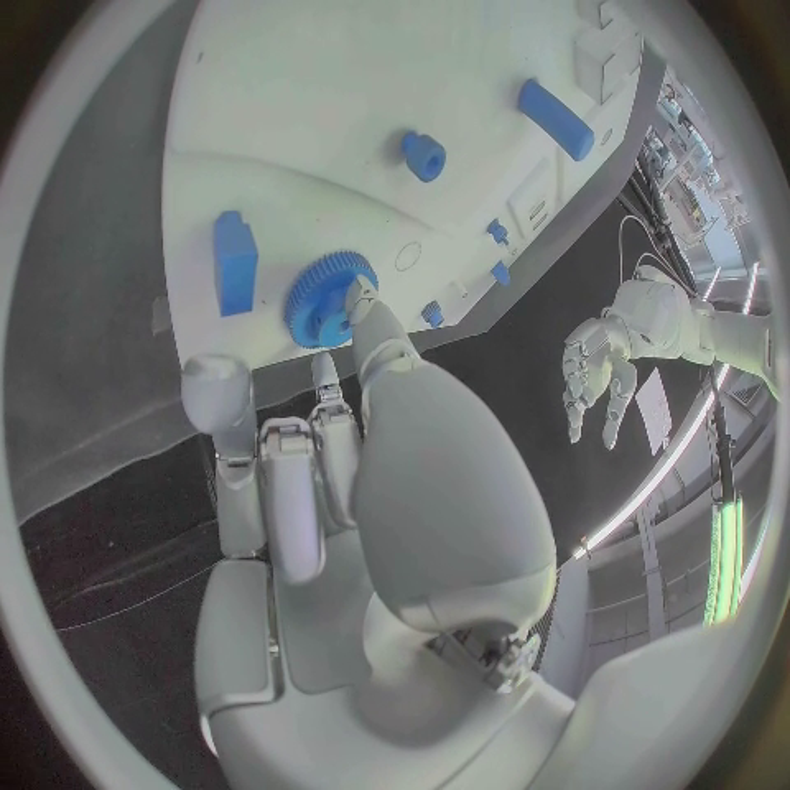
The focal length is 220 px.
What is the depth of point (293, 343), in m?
0.152
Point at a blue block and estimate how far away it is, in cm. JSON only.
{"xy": [236, 262], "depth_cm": 5.4}
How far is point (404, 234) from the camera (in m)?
0.130
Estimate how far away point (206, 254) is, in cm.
6.2
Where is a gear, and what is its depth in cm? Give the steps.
Location: (328, 300)
Opposite edges: (302, 347), (350, 252)
Apparent size = sqrt((350 - 302)^2 + (347 - 252)^2) = 106 px
Actual size: about 5.6 cm
Depth = focal length * actual size / apparent size = 220 * 5.6 / 106 = 11.6 cm
